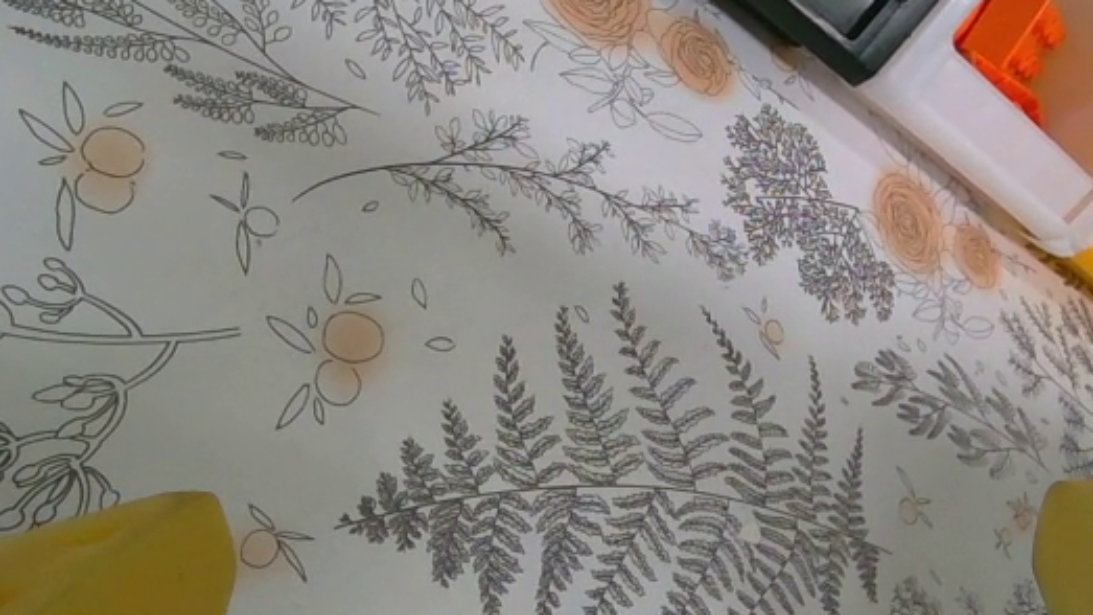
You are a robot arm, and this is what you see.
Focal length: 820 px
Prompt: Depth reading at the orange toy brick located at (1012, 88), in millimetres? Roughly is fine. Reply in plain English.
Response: The depth is 332 mm.

